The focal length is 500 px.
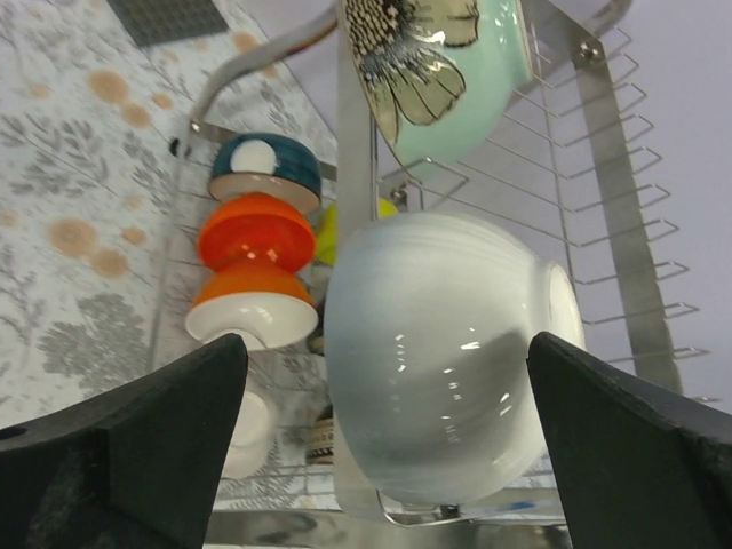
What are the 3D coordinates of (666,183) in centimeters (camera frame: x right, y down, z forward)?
(29.3, -8.9, 46.7)

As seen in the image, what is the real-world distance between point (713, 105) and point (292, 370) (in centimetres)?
49.0

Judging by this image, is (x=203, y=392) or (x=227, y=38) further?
(x=227, y=38)

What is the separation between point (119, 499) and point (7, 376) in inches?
17.12

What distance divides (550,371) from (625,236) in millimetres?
286

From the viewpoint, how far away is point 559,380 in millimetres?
118

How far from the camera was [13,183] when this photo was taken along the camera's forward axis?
47.2 cm

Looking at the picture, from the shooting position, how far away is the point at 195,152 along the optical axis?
58.4 cm

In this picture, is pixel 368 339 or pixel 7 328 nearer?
pixel 368 339

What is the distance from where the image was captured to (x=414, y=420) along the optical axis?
15.1cm

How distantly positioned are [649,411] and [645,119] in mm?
457

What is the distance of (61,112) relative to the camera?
515 mm

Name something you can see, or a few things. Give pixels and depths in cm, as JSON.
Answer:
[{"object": "pale green floral bowl", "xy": [437, 69], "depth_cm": 19.8}, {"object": "glossy white bowl", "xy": [450, 332], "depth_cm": 15.1}, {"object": "blue bowl", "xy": [255, 160], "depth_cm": 46.6}]

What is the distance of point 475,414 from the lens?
0.496 feet

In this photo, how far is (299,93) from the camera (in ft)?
2.299

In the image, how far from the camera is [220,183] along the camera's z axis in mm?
482

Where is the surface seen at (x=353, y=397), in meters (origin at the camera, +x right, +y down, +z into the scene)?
(-0.004, 0.039, 0.157)

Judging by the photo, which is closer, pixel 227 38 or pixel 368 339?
pixel 368 339
